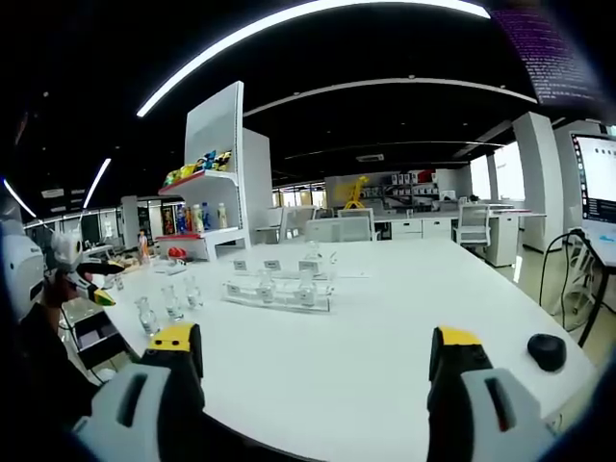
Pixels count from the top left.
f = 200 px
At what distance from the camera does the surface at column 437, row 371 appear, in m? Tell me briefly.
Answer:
That's 0.06 meters.
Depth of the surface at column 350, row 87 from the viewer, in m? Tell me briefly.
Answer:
2.46 meters or so.
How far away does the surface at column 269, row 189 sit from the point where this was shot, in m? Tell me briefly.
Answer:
3.77 meters or so.
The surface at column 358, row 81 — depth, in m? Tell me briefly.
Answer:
The depth is 2.28 meters.
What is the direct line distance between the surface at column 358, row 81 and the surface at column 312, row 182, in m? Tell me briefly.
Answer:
It's about 3.64 meters.
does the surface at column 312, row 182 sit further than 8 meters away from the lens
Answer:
No
